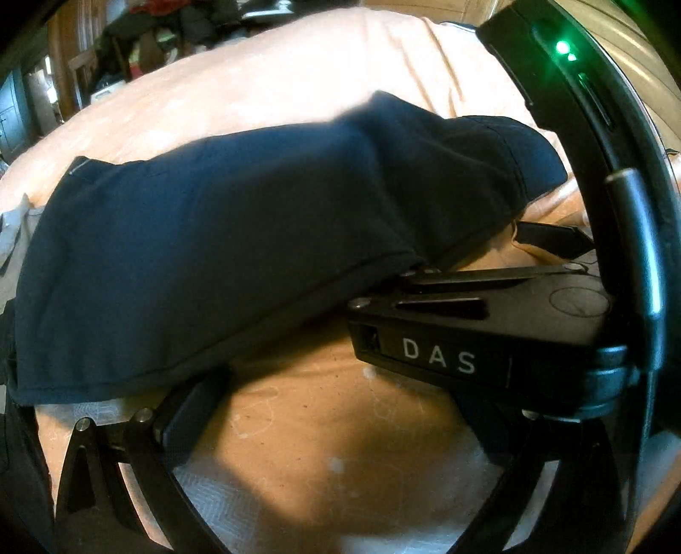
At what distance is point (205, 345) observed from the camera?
98 mm

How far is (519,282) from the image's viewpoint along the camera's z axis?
6.5cm

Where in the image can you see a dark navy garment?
(238,238)

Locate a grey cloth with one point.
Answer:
(13, 230)

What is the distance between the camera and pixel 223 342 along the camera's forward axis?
0.324 ft

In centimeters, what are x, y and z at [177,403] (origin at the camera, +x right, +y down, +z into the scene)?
(-5.9, 4.5, 7.6)

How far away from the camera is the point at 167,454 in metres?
0.056

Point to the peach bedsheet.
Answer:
[332, 426]

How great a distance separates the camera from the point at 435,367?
2.63 inches

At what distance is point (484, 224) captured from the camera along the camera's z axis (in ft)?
0.426

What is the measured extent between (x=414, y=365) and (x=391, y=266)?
4.7cm

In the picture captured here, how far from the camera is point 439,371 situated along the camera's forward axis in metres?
0.066

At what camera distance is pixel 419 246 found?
0.127 metres

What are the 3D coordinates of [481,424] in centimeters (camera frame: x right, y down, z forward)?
(5.0, 4.9, 7.0)

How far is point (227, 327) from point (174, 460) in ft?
0.192
